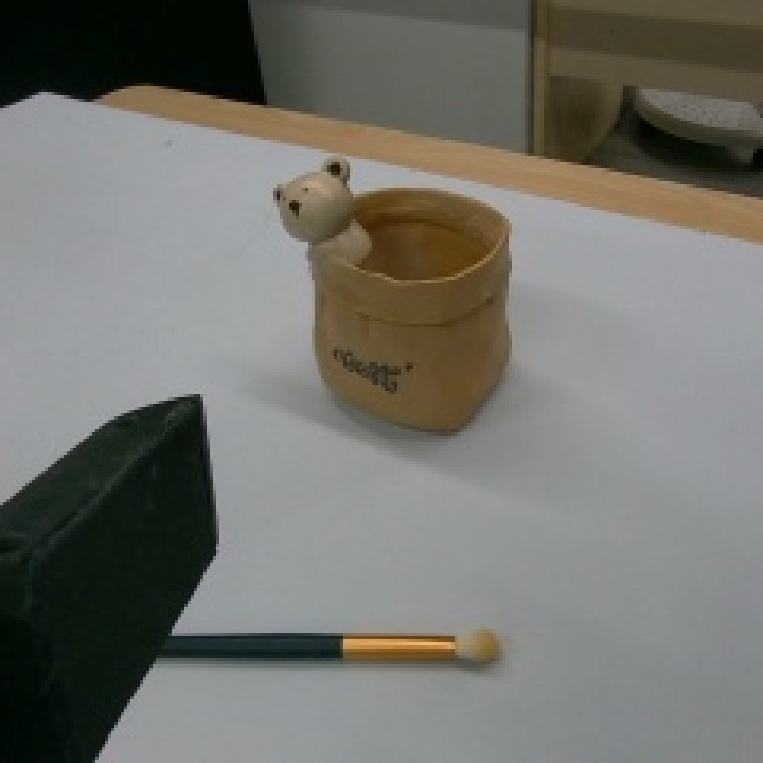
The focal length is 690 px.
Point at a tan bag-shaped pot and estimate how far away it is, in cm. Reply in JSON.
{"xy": [408, 313], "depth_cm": 24.5}
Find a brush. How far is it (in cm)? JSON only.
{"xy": [357, 646], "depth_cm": 21.2}
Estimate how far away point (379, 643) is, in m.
0.213
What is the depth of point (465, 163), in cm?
52.1
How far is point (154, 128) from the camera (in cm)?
55.9
